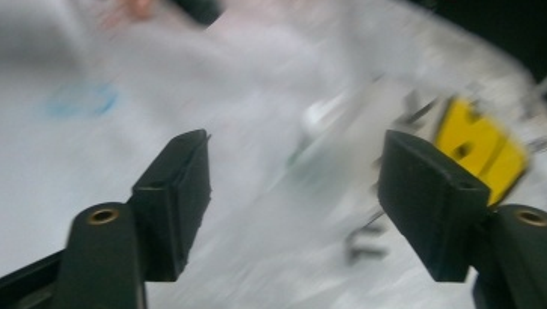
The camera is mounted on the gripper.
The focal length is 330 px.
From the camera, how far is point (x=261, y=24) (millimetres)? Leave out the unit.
403

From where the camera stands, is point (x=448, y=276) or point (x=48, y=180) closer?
point (x=448, y=276)

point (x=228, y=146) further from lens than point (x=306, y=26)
no

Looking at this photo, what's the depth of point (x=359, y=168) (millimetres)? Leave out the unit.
275

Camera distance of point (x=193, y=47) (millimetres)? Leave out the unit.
345

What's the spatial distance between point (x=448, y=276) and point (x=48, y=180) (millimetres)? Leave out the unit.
236

